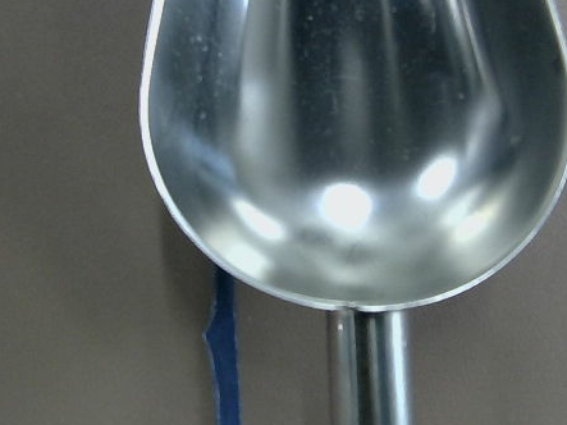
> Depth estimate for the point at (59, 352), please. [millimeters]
180 millimeters
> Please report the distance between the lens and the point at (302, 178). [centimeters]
16 centimeters
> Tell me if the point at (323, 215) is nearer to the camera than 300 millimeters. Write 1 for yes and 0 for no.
1
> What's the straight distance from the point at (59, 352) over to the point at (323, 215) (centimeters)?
9 centimeters
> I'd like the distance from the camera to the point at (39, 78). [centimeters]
18 centimeters
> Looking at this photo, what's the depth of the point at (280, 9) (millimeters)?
164 millimeters
